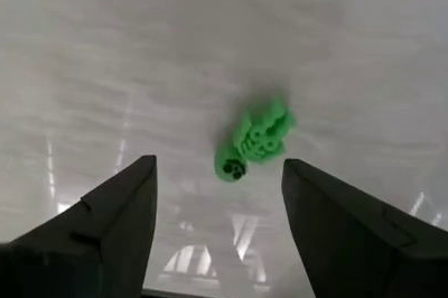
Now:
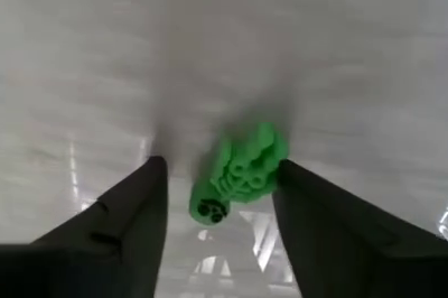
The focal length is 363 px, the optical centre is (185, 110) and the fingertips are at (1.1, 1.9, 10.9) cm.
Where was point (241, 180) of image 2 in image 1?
[258, 144]
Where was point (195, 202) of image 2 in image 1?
[220, 162]
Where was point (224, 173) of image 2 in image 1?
[245, 138]
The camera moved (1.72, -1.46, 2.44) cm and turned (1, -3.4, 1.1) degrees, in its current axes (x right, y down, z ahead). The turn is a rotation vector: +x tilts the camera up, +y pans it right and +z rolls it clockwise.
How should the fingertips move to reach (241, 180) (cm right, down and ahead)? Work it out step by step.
In image 1: (258, 144)
Lens distortion: small
Without the rotation = (258, 144) rotated by (-1, 3.4, -1.1) degrees = (282, 149)
Parallax in x = 282 − 241 = 41 px
Pixels from centre = 282 − 185 = 97 px
Depth = (focal length × move right − pixels from centre × move ahead) ÷ parallax = (363 × 1.72 − 97 × 2.44) ÷ 41 = (624.36 − 236.68) ÷ 41 = 387.68 ÷ 41 = 9.5 cm
Right of the camera = (x − centre x) × depth ÷ focal length = (241 − 185) × 9.5 ÷ 363 = 1.5 cm
Down from the camera = (y − centre y) × depth ÷ focal length = (180 − 110) × 9.5 ÷ 363 = 1.8 cm
From the fingertips = (right, down, depth) − fingertips = (1.5, 1.8, 9.5) − (1.1, 1.9, 10.9) = (0.4, -0.1, -1.4) cm
Would closing now pinch that exact spot? yes
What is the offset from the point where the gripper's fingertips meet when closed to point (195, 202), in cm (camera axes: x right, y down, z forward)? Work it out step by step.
In image 1: (220, 162)
Lens distortion: small
Without the rotation = (220, 162) rotated by (-1, 3.4, -1.1) degrees = (243, 168)
Parallax in x = 243 − 195 = 48 px
Pixels from centre = 243 − 185 = 58 px
Depth = (focal length × move right − pixels from centre × move ahead) ÷ parallax = (363 × 1.72 − 58 × 2.44) ÷ 48 = (624.36 − 141.52) ÷ 48 = 482.84 ÷ 48 = 10.1 cm
Right of the camera = (x − centre x) × depth ÷ focal length = (195 − 185) × 10.1 ÷ 363 = 0.3 cm
Down from the camera = (y − centre y) × depth ÷ focal length = (202 − 110) × 10.1 ÷ 363 = 2.6 cm
From the fingertips = (right, down, depth) − fingertips = (0.3, 2.6, 10.1) − (1.1, 1.9, 10.9) = (-0.8, 0.7, -0.8) cm
Would closing now pinch that exact spot? yes
